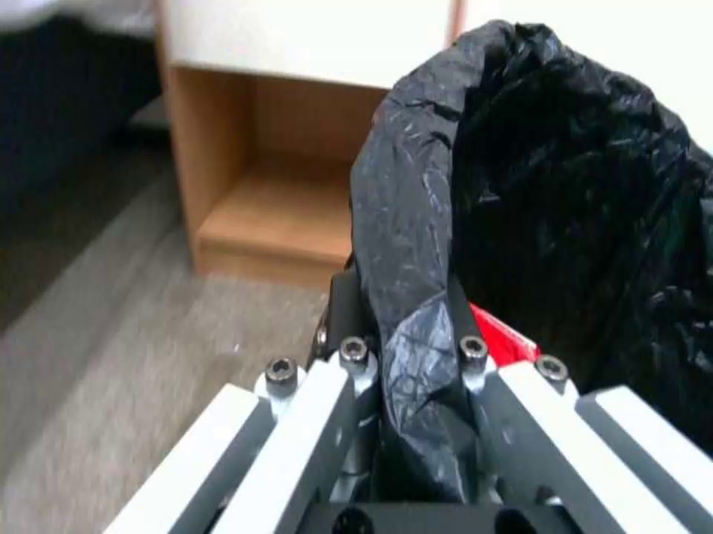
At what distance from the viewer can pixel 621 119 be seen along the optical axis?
17.5cm

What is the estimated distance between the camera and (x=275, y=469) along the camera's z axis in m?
0.063

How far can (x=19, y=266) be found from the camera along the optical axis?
2.025 feet

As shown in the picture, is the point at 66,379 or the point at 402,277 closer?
the point at 402,277

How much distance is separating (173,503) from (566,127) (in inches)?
7.85

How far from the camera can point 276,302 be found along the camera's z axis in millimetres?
615

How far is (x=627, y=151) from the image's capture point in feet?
0.596

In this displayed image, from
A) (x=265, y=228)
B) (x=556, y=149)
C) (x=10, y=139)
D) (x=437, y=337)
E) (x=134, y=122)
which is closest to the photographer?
(x=437, y=337)

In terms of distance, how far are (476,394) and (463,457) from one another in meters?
0.013

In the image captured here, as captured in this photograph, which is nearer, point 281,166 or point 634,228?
point 634,228

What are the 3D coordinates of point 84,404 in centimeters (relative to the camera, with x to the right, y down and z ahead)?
(-35.1, 13.5, 46.3)

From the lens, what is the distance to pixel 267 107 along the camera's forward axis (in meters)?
0.788

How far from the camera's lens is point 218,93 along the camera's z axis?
0.619m

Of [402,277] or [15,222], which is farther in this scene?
[15,222]

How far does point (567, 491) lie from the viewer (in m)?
0.061

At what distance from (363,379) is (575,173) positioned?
16.2cm

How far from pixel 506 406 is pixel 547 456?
0.043ft

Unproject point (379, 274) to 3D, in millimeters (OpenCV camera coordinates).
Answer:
(6, 2, 99)

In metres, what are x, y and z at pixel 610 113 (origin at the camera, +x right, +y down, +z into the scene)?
(0.124, -0.056, 0.174)

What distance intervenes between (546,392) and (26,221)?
36.74 inches

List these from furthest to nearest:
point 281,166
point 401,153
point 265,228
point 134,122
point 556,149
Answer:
point 134,122, point 281,166, point 265,228, point 556,149, point 401,153

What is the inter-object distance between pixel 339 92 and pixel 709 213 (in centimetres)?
67.1

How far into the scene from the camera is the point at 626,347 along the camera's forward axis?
215 millimetres
